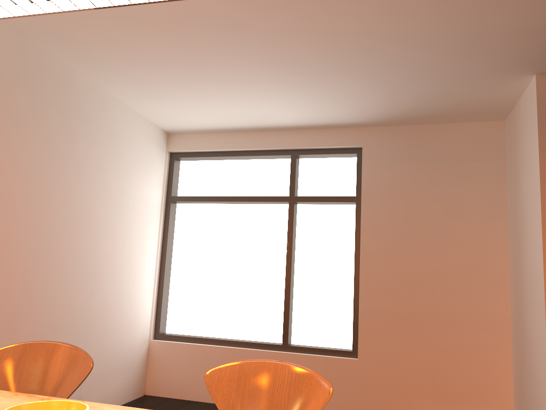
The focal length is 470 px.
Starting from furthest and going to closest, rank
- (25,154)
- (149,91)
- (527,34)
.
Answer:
(149,91), (25,154), (527,34)

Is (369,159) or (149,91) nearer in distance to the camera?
(149,91)

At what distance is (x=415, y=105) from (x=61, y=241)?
11.0 feet

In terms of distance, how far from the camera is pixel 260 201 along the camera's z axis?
5.34m

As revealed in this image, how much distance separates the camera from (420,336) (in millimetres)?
4576

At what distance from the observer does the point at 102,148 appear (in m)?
4.42

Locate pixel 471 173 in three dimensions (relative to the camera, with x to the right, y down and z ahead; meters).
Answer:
(1.97, -0.31, 4.70)

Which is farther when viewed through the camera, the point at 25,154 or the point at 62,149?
the point at 62,149

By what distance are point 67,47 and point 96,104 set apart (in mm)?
744

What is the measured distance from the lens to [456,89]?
4.04 metres

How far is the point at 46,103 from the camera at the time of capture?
3706 mm

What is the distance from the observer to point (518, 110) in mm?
4207

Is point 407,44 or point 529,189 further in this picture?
point 529,189

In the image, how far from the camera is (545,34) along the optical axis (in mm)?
3120

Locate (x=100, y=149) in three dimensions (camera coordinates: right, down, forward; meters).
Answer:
(-1.60, -0.51, 4.39)

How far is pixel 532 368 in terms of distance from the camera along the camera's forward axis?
3.69 meters

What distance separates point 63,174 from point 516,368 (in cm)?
424

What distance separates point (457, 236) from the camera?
15.2 ft

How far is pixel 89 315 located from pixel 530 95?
4.20 meters

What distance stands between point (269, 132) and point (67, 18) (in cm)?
259

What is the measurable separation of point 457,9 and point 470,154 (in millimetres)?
2136

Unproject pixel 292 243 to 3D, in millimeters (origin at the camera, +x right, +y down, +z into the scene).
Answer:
(219, 424, 5181)

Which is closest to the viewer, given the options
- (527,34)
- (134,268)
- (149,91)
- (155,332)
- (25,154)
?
(527,34)
